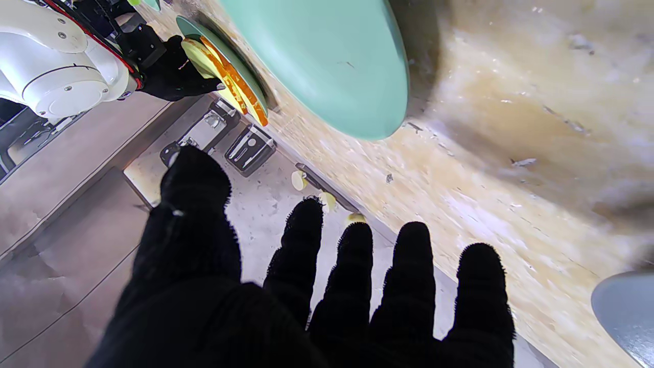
**Question:** What depth would a depth sensor at the camera report for the green plate seen at (332, 61)?
**Answer:** 19.3 cm.

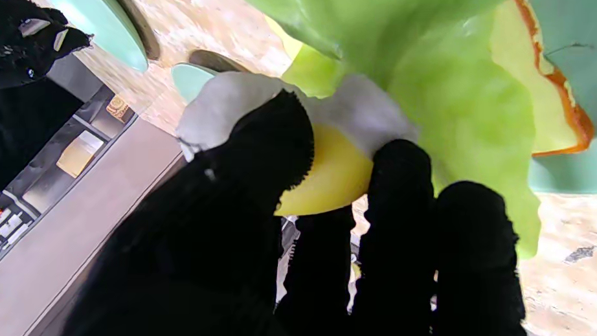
**Question:** What depth would a depth sensor at the camera report for the point at (553, 171)?
**Answer:** 15.1 cm.

